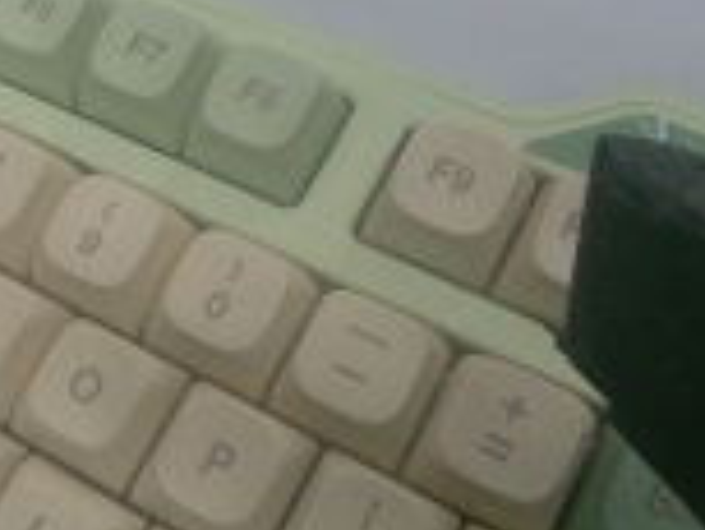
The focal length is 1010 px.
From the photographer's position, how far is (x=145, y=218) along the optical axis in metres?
0.131

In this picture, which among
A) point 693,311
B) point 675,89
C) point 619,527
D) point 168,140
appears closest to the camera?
point 693,311

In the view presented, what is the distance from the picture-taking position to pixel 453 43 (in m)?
0.193

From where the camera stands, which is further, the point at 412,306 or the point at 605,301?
the point at 412,306

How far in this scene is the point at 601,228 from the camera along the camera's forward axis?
0.094 m

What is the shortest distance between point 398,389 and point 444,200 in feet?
0.083

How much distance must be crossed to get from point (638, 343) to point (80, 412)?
6.7 centimetres

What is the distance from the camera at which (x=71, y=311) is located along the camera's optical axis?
0.134 m

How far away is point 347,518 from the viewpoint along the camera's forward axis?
0.120m

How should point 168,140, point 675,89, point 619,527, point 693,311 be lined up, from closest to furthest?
1. point 693,311
2. point 619,527
3. point 168,140
4. point 675,89

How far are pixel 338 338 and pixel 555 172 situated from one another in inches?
1.53

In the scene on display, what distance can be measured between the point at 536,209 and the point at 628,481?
0.035m

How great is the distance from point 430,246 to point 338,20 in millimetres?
76

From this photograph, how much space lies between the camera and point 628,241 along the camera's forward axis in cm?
9.1

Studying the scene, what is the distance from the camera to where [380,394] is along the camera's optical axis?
0.124 metres

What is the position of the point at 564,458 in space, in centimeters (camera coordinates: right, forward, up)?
(2.3, 12.1, -2.2)

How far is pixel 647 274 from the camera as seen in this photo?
9.0 cm

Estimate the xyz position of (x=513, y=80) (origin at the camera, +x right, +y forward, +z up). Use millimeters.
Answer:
(28, 190, 34)

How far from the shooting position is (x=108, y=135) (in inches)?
5.69

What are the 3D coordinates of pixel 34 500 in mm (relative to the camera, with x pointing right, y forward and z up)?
(-39, 120, -29)

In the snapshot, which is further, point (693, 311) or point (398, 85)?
point (398, 85)

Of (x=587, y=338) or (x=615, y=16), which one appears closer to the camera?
(x=587, y=338)

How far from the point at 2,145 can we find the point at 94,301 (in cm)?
2.7
